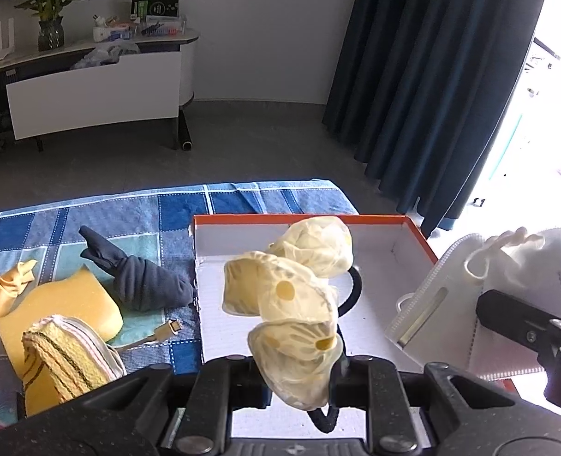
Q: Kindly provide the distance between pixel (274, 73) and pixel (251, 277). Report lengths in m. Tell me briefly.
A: Approximately 1.59 m.
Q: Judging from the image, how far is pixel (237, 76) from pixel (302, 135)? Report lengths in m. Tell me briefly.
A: Around 0.41 m.
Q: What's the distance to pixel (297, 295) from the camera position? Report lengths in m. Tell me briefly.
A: The camera is 0.11 m from pixel (297, 295).
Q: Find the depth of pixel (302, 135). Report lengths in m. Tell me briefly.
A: I'd say 1.51 m.
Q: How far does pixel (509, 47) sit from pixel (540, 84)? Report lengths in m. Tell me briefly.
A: Close to 1.00 m.
